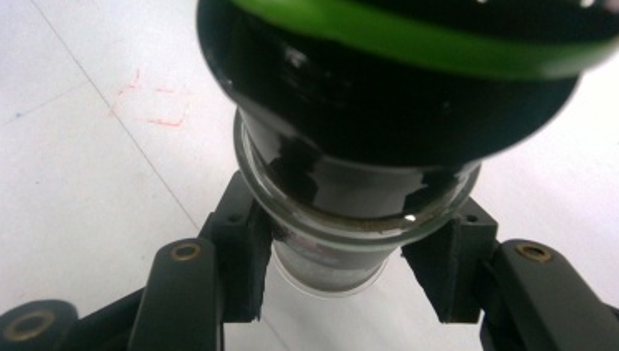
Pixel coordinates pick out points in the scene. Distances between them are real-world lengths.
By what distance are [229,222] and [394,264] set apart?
0.369ft

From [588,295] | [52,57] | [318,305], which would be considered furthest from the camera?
[52,57]

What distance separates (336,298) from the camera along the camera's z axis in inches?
6.16

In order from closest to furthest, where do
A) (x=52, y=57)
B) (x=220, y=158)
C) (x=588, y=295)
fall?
(x=588, y=295) → (x=220, y=158) → (x=52, y=57)

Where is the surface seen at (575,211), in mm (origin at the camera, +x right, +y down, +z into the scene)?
(131, 17, 178)

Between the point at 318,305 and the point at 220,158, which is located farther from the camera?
the point at 220,158

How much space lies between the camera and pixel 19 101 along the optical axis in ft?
0.662

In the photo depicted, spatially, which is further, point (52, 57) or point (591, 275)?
point (52, 57)

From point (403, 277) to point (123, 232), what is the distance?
0.430ft

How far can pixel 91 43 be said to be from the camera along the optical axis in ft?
0.735

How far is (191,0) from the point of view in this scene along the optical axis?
24.5 cm

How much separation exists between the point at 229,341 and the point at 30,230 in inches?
4.31

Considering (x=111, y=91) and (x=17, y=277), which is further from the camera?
(x=111, y=91)

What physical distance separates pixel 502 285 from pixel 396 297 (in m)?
0.100

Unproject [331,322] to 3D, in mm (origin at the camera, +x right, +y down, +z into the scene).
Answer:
(9, 62, 153)

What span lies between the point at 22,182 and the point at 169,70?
9.8 cm

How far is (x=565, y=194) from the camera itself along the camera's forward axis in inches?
7.16

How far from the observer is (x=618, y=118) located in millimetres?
204

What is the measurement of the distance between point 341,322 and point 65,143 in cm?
16.9

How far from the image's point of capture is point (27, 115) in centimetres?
19.8

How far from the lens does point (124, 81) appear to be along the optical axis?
0.210 metres

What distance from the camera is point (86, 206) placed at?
6.85 inches

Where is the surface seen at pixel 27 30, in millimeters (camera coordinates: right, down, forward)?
(-184, -94, 228)
